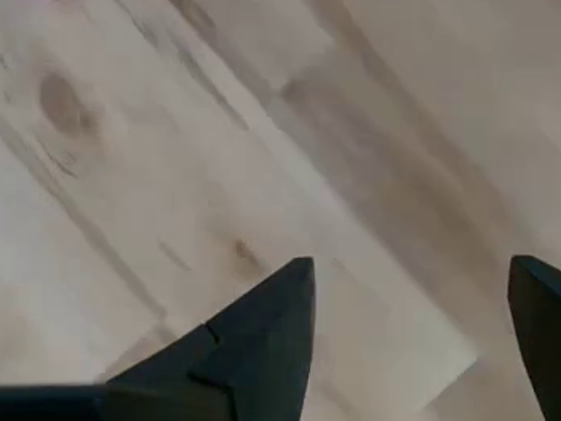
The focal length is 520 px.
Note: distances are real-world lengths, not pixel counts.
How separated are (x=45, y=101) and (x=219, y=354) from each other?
0.700 ft

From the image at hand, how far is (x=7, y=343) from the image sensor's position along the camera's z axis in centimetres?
24.6

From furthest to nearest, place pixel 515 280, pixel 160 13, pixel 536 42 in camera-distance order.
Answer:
pixel 160 13 > pixel 536 42 > pixel 515 280

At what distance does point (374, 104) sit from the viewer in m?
0.22

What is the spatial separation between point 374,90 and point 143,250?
0.401 feet

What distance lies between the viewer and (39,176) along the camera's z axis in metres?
0.25

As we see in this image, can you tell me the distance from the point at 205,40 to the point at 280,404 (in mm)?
190

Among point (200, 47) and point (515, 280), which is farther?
point (200, 47)

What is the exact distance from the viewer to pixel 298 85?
22.8 centimetres

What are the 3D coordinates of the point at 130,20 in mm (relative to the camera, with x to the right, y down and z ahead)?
(-66, -85, 242)

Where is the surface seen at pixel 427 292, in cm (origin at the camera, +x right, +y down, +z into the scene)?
(6.3, 3.5, 21.6)

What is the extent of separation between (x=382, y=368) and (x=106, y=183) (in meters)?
0.14

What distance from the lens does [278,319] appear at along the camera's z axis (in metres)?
0.08

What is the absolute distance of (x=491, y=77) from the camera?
0.21m

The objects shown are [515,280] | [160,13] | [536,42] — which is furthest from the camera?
[160,13]

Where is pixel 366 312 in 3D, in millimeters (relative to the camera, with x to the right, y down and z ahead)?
(37, 44, 221)

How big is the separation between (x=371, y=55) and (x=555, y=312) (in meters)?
0.17

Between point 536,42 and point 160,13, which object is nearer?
point 536,42

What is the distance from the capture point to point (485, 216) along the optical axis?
21.3 centimetres

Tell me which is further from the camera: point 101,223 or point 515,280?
point 101,223

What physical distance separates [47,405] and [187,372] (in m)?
0.03

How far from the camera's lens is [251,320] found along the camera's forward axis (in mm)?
78

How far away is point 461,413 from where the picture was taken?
21.3 centimetres
